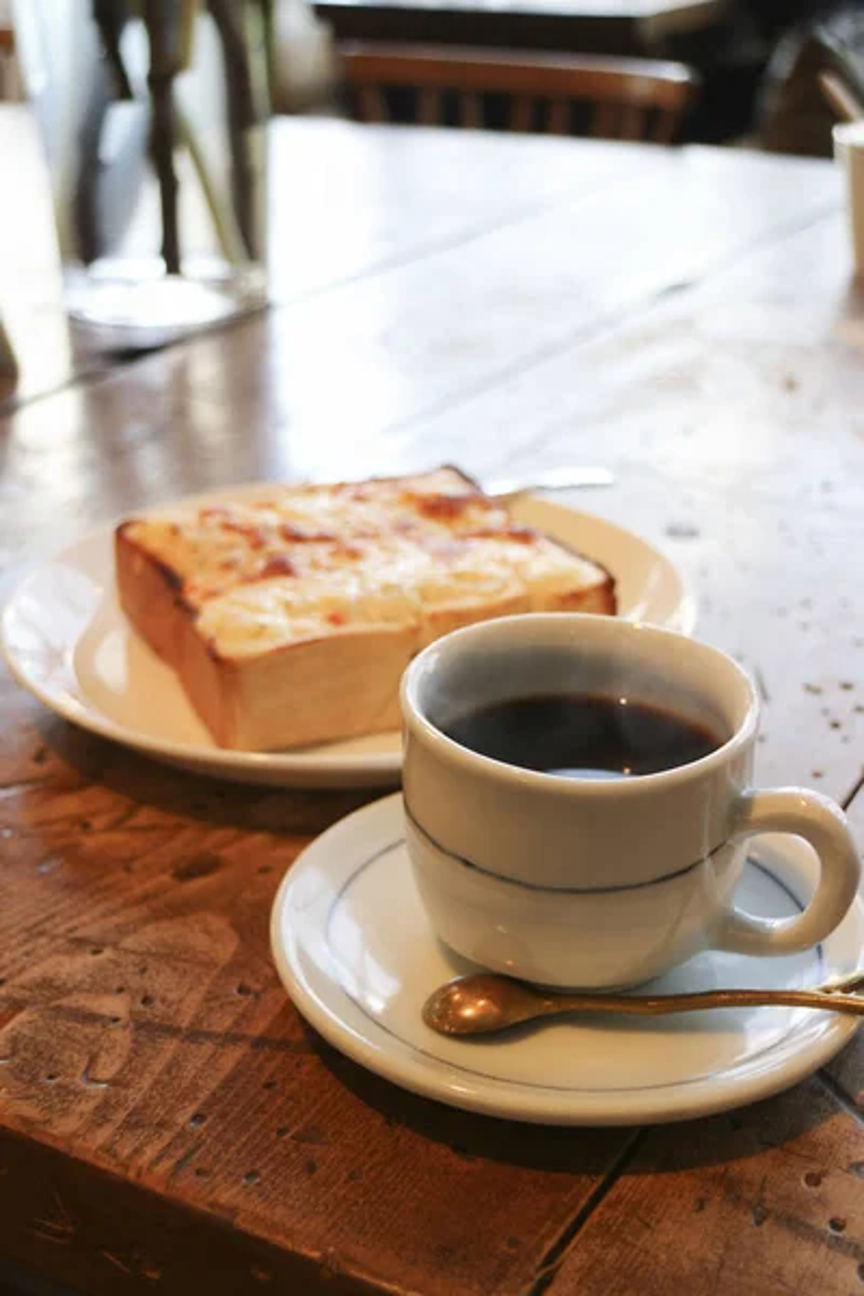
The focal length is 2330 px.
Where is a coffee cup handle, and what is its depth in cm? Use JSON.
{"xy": [830, 873], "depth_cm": 50.8}
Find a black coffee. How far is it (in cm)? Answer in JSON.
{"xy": [584, 735], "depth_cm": 53.4}
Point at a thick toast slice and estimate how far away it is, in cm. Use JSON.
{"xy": [331, 595], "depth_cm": 65.0}
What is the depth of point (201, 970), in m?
0.547
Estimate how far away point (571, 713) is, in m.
0.539
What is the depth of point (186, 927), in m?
0.562
